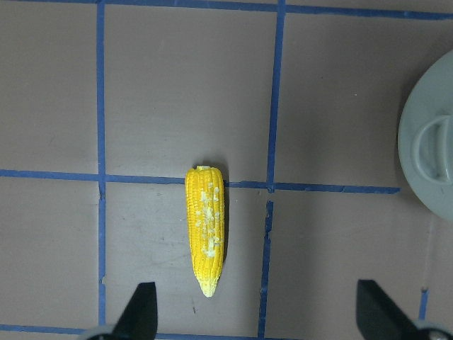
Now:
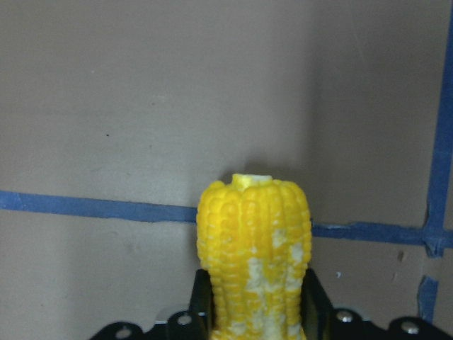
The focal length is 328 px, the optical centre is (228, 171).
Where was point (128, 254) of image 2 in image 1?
[158, 196]
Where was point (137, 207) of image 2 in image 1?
[161, 178]
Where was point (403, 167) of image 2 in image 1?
[257, 160]
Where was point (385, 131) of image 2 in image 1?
[250, 148]
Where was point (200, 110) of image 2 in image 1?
[183, 142]
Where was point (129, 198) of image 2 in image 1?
[158, 175]
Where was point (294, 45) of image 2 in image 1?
[216, 118]
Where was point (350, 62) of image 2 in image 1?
[236, 124]
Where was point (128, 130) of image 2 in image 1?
[156, 150]
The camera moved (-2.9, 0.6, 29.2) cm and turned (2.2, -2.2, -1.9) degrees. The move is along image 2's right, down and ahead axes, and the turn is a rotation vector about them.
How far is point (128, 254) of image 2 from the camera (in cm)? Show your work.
Same point in image 1: (158, 196)
Lens distortion: small
Without the rotation = (158, 196) rotated by (-2.2, 2.2, 1.9) degrees = (170, 206)
Shift in y = 206 - 254 = -48 px
Pixels from centre = 206 - 171 = 35 px
Depth = (focal length · move down - pixels from centre · move ahead) / shift = (328 · 0.6 - 35 · 29.2) / (-48) = (196.8 - 1022) / (-48) = -825.2 / (-48) = 17.2 cm
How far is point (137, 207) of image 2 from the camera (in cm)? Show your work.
Same point in image 1: (161, 178)
Lens distortion: small
Without the rotation = (161, 178) rotated by (-2.2, 2.2, 1.9) degrees = (174, 189)
Shift in x = 174 - 137 = 37 px
Pixels from centre = 174 - 228 = -54 px
Depth = (focal length · move right - pixels from centre · move ahead) / shift = (328 · (-2.9) - (-54) · 29.2) / 37 = (-951.2 - (-1576.8)) / 37 = 625.6 / 37 = 16.9 cm
